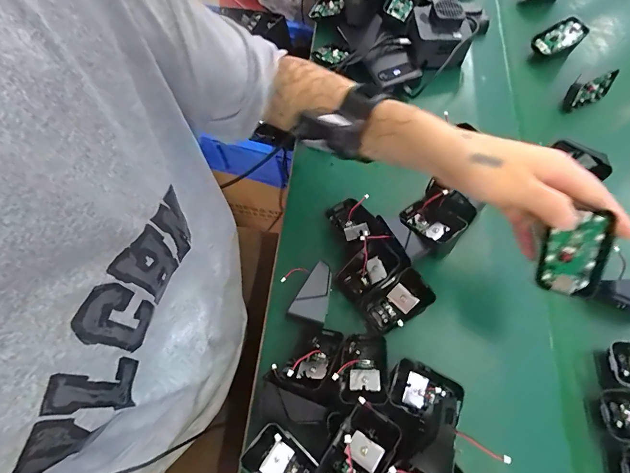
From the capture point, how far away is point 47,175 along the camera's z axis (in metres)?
0.187

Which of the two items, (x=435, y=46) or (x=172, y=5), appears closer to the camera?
(x=172, y=5)

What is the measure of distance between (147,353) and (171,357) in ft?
0.144

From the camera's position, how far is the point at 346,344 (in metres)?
0.348

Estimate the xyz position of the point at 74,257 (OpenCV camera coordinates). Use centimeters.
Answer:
(-14.3, 1.3, 21.2)

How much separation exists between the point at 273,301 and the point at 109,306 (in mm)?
175

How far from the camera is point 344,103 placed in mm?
324

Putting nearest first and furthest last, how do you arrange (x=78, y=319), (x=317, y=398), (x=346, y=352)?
(x=78, y=319), (x=317, y=398), (x=346, y=352)

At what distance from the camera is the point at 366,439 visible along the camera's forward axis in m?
0.284

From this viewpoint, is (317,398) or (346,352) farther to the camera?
(346,352)

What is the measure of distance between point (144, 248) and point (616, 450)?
43.8 centimetres

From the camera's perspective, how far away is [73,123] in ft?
0.675

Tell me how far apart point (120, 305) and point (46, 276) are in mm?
58

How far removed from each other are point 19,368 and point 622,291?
49.1 centimetres

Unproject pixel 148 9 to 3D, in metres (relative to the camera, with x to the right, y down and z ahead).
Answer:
(-0.112, -0.152, 0.243)

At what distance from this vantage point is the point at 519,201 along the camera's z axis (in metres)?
0.256

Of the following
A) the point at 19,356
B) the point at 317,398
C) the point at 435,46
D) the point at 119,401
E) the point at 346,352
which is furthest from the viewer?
the point at 435,46

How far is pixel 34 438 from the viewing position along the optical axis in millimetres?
199

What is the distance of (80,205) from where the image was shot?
20.4 cm

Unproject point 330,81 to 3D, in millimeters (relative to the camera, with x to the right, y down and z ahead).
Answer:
(16, -148, 338)

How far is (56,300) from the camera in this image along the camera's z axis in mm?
207

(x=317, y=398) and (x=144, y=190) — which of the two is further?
(x=317, y=398)

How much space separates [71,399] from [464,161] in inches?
12.14
